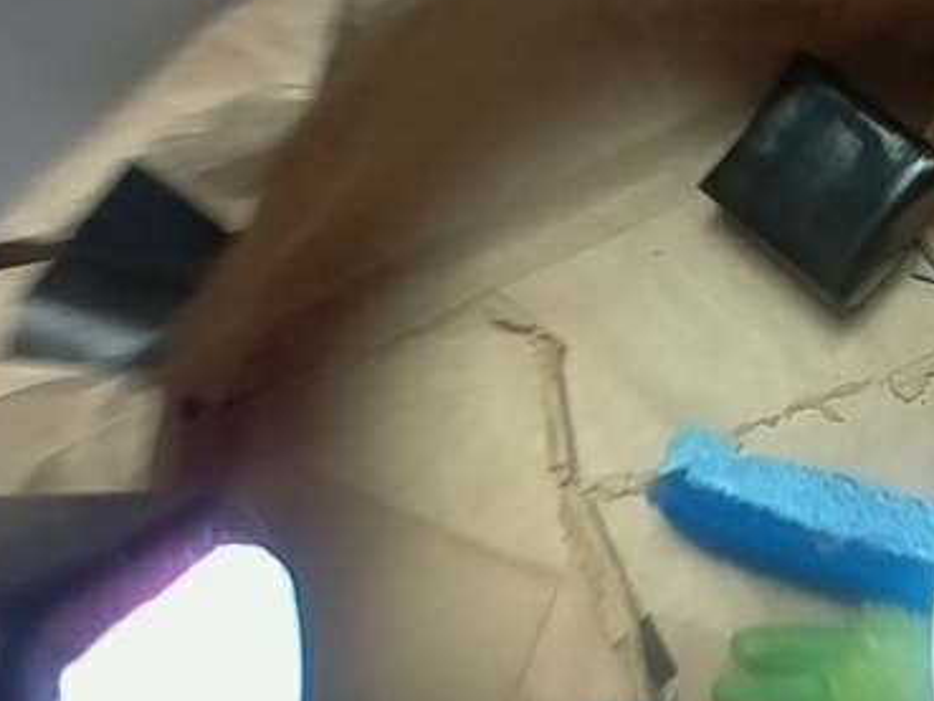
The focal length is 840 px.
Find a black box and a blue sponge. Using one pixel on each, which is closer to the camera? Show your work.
Black box: at (826, 175), depth ≈ 19.4 cm
Blue sponge: at (811, 525), depth ≈ 16.4 cm
Comparison: 16.4 < 19.4
Closer: blue sponge
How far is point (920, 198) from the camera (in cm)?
18.7
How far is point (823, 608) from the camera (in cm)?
16.9
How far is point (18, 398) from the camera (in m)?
0.116
